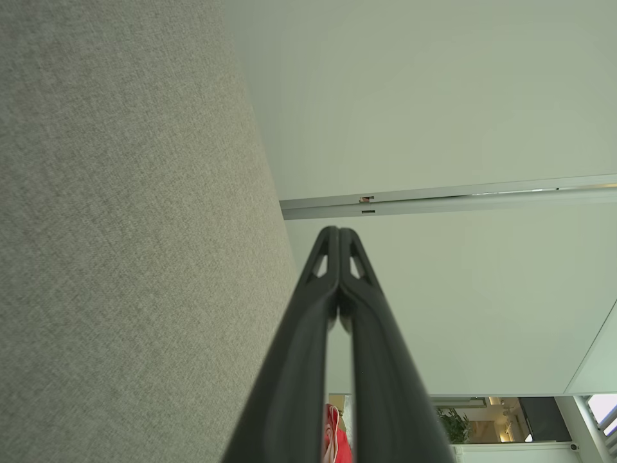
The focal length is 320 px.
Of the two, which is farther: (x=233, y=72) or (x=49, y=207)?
(x=233, y=72)

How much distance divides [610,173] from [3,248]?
97.9 centimetres

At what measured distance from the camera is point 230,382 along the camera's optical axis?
269mm

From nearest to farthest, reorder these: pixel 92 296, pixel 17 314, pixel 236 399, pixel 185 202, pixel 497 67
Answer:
pixel 17 314
pixel 92 296
pixel 185 202
pixel 236 399
pixel 497 67

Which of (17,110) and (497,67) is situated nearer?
(17,110)

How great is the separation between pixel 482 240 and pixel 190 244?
78.9 centimetres

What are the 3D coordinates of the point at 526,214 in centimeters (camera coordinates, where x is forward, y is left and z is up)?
(74.1, -53.6, 4.1)

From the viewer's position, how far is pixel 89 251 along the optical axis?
0.153 meters

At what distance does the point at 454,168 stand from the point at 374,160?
18.5cm

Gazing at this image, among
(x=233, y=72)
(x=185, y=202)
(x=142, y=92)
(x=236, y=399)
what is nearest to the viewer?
(x=142, y=92)

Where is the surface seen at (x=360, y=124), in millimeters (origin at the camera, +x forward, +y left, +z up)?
(662, -109, 228)

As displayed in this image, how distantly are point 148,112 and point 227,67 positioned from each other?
14.7 centimetres

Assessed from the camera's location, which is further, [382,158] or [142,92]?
[382,158]

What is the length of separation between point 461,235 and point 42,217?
840 millimetres

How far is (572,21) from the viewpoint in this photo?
51.4 centimetres

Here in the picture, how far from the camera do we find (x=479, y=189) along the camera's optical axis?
72.1 centimetres

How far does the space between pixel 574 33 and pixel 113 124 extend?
0.757 meters

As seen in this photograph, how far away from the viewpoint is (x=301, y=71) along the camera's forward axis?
60.5 centimetres

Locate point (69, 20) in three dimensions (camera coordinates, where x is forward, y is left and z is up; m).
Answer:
(0.145, 0.113, 0.100)

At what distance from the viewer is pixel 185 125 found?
23.1cm

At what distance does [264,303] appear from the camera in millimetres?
349

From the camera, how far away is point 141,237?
185mm

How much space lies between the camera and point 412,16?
53.8cm
